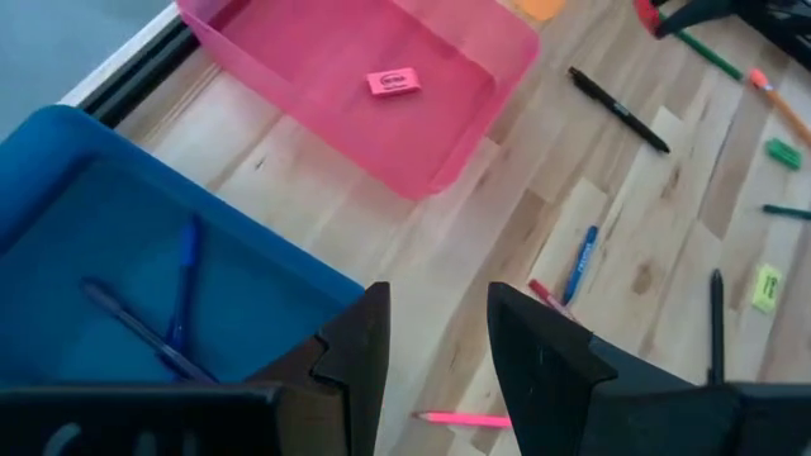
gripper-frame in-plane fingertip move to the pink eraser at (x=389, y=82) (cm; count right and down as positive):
[-2.9, -5.5]
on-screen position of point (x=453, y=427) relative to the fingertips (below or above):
below
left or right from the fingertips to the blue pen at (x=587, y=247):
right
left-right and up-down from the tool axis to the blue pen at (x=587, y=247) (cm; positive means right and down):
[16.5, 9.7]
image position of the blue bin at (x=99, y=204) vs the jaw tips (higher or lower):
higher
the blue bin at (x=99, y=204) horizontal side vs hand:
left
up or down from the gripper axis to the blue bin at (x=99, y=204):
down
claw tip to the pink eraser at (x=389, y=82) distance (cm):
32.6
